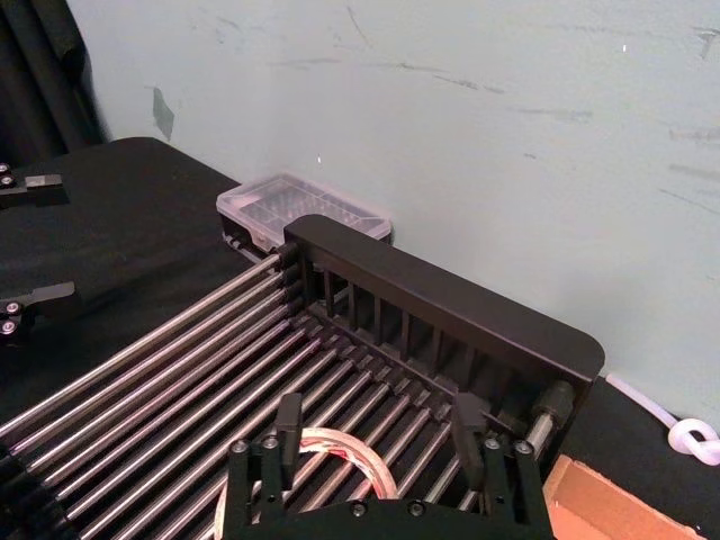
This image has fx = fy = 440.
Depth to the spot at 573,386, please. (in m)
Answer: about 0.211m
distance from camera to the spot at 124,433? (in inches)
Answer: about 10.2in
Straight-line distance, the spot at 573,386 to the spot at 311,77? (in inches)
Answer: about 12.7in
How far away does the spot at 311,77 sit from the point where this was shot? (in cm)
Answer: about 38.7cm
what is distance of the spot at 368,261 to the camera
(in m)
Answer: about 0.282m
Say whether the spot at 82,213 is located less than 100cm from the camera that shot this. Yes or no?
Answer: yes
